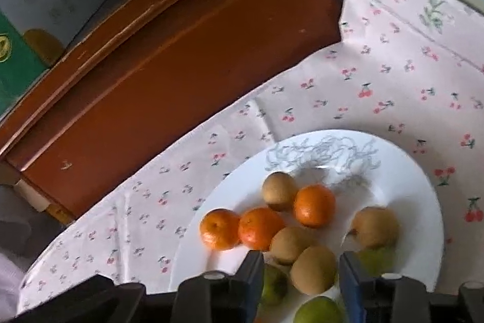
Range to the large round orange @ (316,204)?
(a) 24.2 cm (b) 62.7 cm (c) 15.0 cm (d) 38.9 cm
a
For this image, determine the depth of the plate.
(a) 26.3 cm (b) 110.9 cm (c) 54.0 cm
a
How broad is the large round orange @ (316,204)?
(a) 2.7 cm (b) 4.9 cm
a
Compute the depth of the green fruit @ (318,319) in camera coordinates.
(a) 41.8 cm (b) 19.1 cm
b
